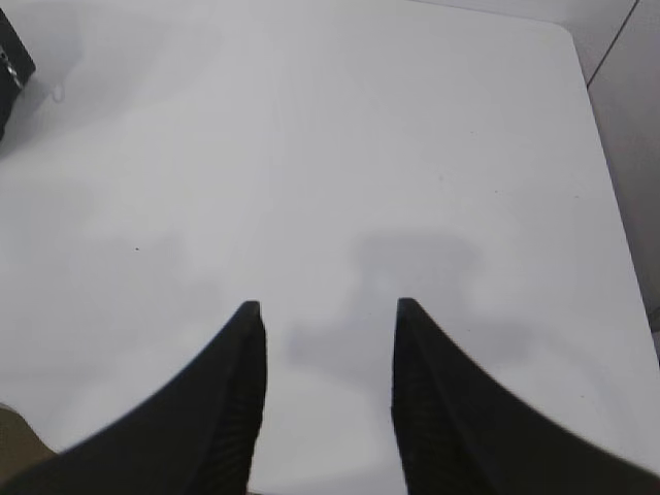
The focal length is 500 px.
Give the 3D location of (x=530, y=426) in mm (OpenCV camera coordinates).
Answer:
(27, 27, 70)

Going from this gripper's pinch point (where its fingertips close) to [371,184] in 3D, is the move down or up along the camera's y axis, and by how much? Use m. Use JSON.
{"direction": "up", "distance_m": 0.068}

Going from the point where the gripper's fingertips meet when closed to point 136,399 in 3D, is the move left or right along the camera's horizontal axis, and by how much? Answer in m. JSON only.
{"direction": "left", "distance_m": 0.131}

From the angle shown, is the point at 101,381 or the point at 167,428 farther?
the point at 101,381

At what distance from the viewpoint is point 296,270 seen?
0.41 meters

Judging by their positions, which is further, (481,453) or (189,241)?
(189,241)

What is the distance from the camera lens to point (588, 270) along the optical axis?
45.5 cm

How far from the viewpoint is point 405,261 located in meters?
0.43

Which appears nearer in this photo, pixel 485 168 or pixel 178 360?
pixel 178 360

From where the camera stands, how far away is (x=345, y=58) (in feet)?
1.87

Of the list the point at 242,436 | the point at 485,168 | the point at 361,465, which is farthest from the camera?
the point at 485,168

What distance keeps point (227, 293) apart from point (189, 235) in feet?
0.20

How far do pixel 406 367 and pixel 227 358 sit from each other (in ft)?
0.12

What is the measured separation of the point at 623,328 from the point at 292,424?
0.29 metres

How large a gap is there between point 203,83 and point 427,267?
11.50 inches

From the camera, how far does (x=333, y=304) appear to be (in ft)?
1.32

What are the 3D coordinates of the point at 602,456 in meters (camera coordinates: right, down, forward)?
(0.034, 0.028, 0.063)

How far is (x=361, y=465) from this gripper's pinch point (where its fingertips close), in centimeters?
25.9

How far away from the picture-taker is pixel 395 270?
428 millimetres

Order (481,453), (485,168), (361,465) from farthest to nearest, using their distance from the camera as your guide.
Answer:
1. (485,168)
2. (361,465)
3. (481,453)

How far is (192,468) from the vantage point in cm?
6.0

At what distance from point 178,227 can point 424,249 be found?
21.1 cm

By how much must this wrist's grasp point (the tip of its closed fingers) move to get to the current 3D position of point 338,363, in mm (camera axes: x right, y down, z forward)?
(6, 75, 256)

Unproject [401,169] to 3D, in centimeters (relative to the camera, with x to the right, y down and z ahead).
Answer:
(6.8, -5.7, 49.0)

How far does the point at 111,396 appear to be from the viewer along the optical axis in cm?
34.5

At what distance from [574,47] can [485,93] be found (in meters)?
0.16

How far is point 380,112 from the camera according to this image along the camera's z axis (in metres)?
0.53
